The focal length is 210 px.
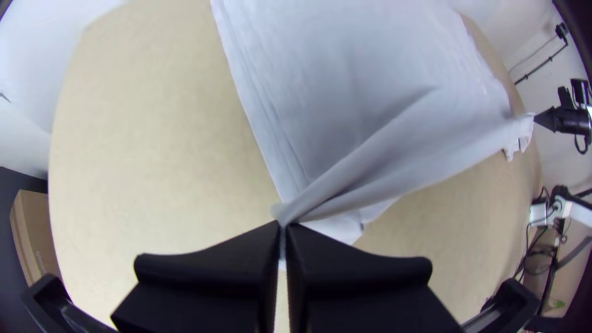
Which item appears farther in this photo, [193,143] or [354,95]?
[354,95]

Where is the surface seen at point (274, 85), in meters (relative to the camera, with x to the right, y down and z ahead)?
(-0.008, -0.086, 0.207)

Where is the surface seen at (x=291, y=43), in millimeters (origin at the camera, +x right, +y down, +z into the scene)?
(10, -147, 218)

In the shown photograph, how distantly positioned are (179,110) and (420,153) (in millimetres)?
262

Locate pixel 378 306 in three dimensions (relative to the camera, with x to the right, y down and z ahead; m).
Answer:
(0.020, 0.029, 0.035)

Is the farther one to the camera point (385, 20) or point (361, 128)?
point (385, 20)

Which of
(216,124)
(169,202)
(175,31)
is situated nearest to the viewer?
(169,202)

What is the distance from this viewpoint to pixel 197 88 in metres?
0.202

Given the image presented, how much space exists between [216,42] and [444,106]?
29.6cm

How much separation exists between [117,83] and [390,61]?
0.348 m

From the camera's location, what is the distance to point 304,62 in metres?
0.214

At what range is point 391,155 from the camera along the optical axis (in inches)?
7.68

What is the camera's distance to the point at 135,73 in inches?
7.83

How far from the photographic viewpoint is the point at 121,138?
7.14 inches

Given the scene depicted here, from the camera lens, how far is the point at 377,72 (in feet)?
0.706

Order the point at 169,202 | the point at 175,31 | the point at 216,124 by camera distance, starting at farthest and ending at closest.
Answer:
1. the point at 175,31
2. the point at 216,124
3. the point at 169,202

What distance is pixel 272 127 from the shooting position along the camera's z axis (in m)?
0.200

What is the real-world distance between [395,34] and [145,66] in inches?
13.32

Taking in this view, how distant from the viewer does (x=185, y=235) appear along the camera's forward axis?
17.0 centimetres

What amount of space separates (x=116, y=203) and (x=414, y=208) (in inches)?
12.42

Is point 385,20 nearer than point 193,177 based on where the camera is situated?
No

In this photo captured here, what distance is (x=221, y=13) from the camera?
230 millimetres

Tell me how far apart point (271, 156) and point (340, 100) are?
93mm
